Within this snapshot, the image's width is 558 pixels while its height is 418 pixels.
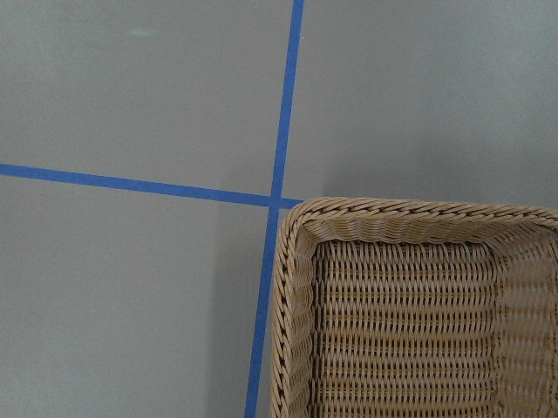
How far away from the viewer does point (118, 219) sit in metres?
0.37

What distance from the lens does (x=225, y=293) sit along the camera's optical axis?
1.217 ft

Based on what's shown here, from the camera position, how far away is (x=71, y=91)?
372 mm

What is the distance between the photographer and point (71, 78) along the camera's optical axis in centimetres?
37.3

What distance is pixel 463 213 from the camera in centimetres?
31.8

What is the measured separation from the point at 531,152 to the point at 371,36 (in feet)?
0.64

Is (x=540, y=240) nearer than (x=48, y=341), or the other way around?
(x=540, y=240)

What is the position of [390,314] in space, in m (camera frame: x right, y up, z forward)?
(0.100, -0.094, 0.364)

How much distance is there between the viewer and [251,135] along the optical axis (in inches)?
14.98

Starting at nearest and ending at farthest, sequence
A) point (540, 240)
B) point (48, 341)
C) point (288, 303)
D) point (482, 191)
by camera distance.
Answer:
point (288, 303) → point (540, 240) → point (48, 341) → point (482, 191)

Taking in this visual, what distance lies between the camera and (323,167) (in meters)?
0.38

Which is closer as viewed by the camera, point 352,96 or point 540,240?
point 540,240

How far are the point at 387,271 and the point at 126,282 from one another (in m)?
0.24

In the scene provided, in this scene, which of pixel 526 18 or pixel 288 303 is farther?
pixel 526 18

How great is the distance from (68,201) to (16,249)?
62mm

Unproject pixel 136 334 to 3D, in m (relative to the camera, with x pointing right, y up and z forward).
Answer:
(-0.129, -0.112, 0.365)

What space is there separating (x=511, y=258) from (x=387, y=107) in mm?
178

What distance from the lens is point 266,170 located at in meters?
0.38

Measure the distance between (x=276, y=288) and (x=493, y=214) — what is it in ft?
0.59

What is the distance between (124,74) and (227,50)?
98mm

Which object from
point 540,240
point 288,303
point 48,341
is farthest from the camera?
point 48,341

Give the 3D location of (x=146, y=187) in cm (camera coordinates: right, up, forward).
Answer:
(-12.2, 2.1, 37.3)

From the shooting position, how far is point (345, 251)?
0.37m
